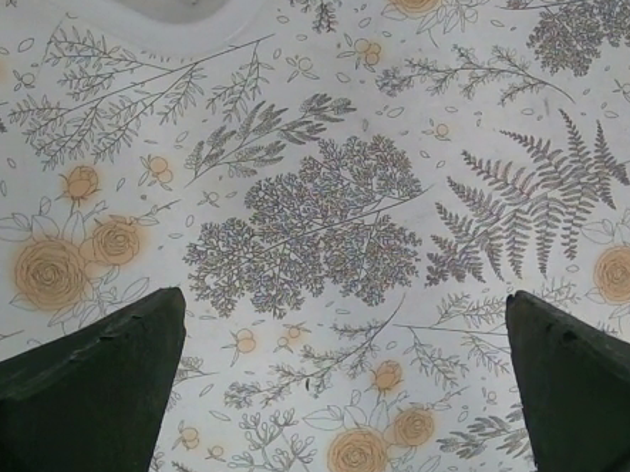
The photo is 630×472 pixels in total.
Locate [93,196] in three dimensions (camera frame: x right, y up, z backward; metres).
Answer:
(-0.130, 0.023, -0.332)

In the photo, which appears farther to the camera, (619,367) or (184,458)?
(184,458)

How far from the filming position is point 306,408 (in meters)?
0.355

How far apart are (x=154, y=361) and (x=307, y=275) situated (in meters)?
0.222

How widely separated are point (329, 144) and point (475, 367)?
175 millimetres

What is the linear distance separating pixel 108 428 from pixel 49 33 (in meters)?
0.287

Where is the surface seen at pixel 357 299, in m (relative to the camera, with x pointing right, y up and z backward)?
(0.027, -0.040, -0.351)

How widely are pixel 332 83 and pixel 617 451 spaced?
0.940 ft

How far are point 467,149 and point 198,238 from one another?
0.177m

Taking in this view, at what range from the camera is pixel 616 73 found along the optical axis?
354 mm

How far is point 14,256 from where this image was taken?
33.1cm

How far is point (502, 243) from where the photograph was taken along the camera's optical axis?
35.7 cm

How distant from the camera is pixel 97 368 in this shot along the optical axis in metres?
0.100

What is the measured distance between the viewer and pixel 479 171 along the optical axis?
1.152ft

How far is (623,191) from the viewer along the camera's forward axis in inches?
14.22

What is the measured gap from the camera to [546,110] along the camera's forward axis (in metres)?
0.352

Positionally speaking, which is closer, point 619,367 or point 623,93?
point 619,367

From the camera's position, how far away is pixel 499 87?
0.348 metres

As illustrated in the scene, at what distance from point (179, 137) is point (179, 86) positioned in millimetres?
30

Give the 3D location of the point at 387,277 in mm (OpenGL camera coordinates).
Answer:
(46, -27, -352)
